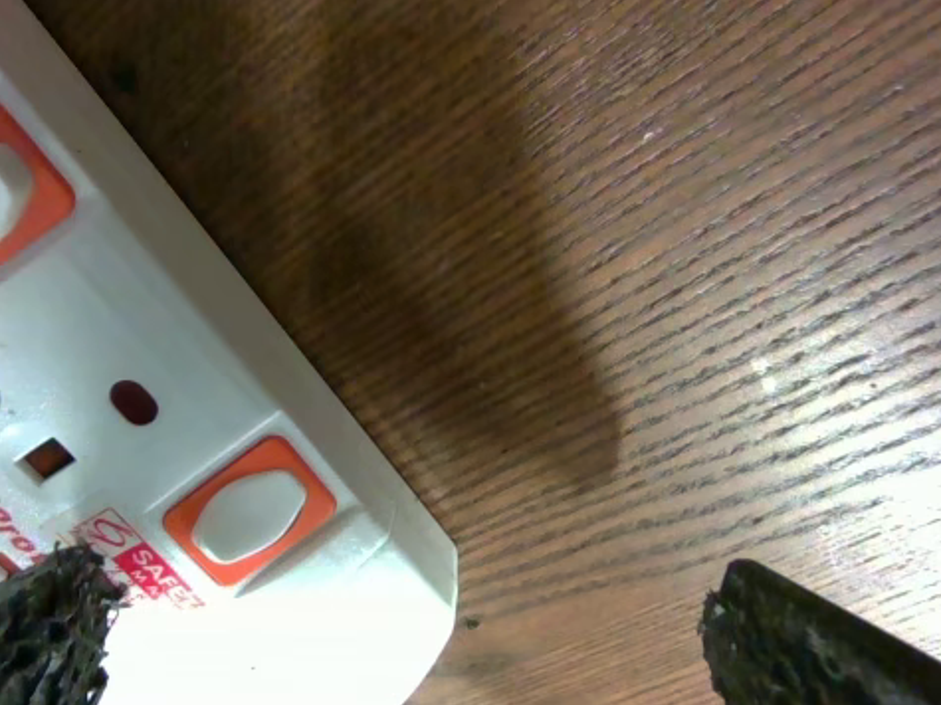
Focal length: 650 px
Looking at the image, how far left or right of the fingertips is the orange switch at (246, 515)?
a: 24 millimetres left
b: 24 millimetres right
a
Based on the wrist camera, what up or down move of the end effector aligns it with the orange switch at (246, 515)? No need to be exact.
11 millimetres up
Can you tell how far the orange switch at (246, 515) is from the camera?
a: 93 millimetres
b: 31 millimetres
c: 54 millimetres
a
